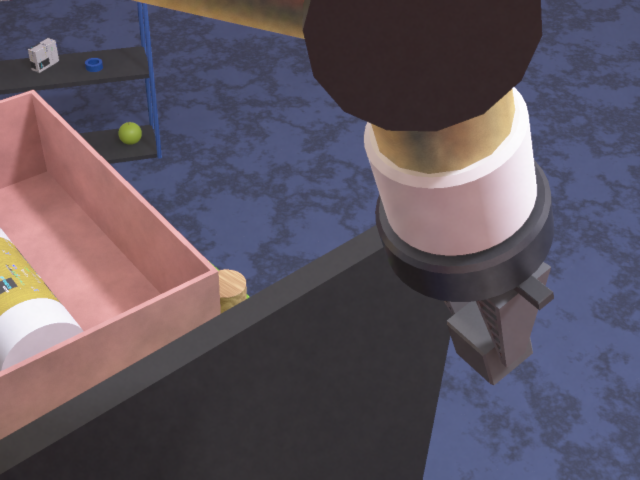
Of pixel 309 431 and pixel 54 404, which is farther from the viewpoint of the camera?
pixel 54 404

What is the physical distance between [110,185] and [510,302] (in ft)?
2.189

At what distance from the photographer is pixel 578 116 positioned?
119.48 inches

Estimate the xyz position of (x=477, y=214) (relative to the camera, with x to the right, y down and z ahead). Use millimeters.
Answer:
(63, -10, 357)

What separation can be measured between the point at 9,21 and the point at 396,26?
342.6 cm

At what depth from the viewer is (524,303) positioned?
415 mm

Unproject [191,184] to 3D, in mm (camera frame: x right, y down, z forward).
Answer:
(-384, -166, 2672)

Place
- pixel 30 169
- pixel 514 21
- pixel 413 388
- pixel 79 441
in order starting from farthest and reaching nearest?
pixel 30 169
pixel 413 388
pixel 79 441
pixel 514 21

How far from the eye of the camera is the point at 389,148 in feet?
1.140

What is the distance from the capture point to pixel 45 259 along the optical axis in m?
1.026

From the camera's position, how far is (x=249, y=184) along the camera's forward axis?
268.2 centimetres

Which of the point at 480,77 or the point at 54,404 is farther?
the point at 54,404

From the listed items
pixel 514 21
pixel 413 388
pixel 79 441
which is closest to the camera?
pixel 514 21

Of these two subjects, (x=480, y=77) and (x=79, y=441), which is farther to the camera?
(x=79, y=441)

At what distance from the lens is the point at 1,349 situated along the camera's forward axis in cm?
82.7

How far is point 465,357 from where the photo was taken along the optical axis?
49.3cm

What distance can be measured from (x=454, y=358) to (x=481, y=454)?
28.1 cm

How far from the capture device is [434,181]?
344mm

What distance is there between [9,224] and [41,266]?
0.091 meters

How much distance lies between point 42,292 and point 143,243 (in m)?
0.134

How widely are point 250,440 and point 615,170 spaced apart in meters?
2.418

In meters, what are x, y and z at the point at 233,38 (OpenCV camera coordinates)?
(-0.325, -0.756, 3.357)

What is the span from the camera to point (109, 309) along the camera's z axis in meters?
0.970
